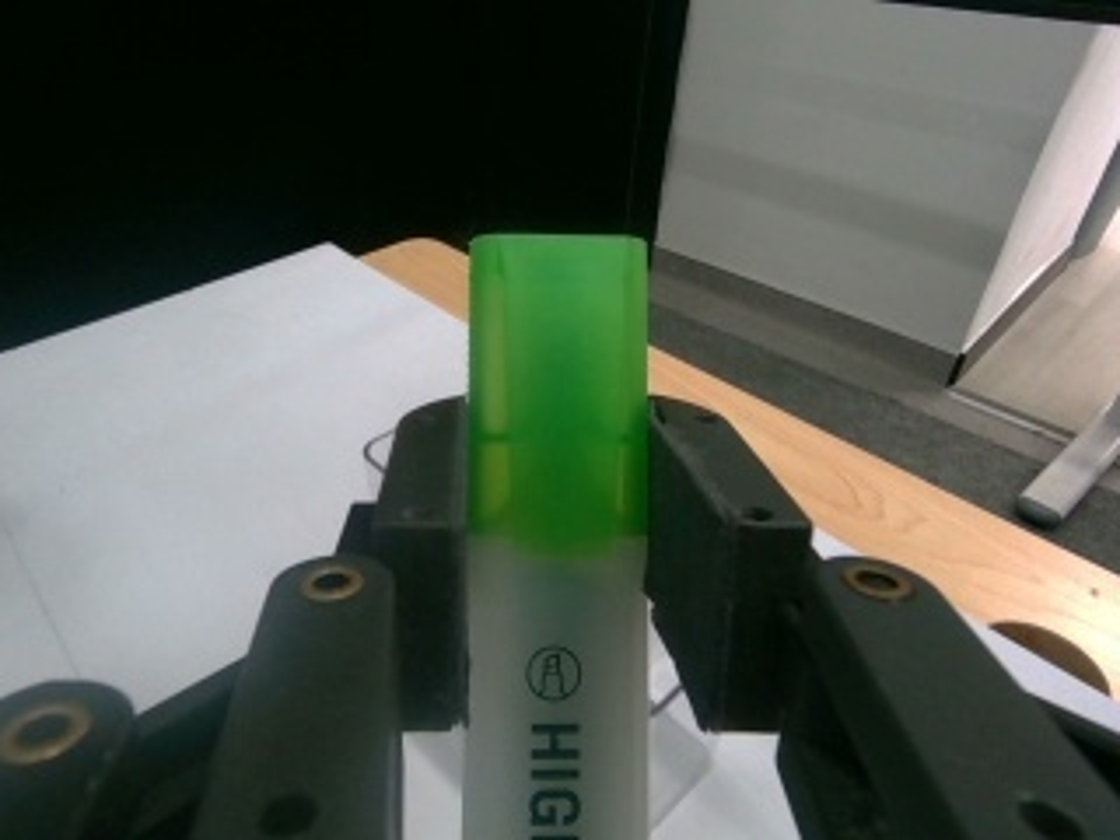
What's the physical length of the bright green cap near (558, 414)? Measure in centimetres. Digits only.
3.9
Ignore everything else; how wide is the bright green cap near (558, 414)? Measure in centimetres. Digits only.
2.2
